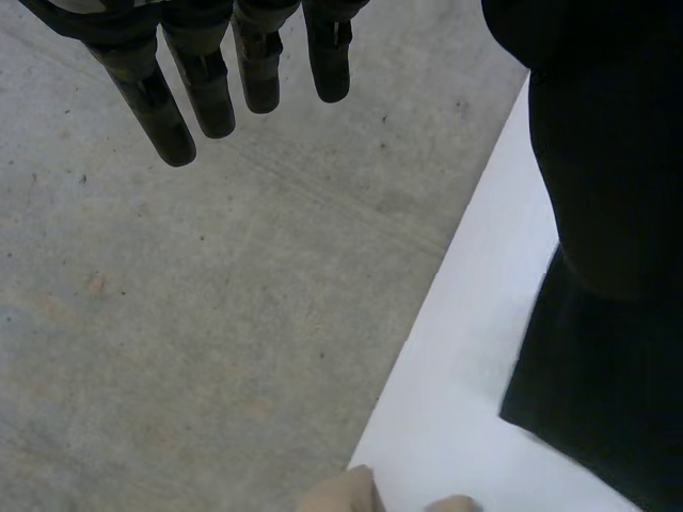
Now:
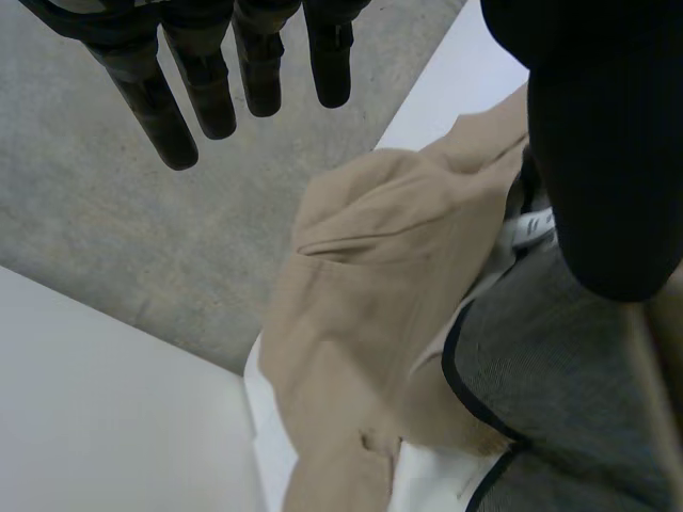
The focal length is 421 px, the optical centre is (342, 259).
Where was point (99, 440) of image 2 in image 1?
out of view
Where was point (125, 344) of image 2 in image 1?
out of view
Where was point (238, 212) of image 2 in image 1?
[262, 477]
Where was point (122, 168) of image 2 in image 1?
[163, 456]
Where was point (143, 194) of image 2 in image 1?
[181, 475]
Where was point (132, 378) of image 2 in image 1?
out of view
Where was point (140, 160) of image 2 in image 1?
[177, 447]
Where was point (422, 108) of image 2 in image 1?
[409, 379]
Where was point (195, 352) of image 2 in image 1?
out of view
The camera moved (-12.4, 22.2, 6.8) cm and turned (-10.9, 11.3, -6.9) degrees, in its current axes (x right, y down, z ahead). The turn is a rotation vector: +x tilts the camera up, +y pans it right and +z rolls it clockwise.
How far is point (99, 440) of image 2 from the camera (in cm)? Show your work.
Same point in image 1: out of view, so can't triangulate
Depth ≈ 33.7 cm
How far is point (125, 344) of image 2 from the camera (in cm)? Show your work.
Same point in image 1: out of view, so can't triangulate
Depth ≈ 44.6 cm
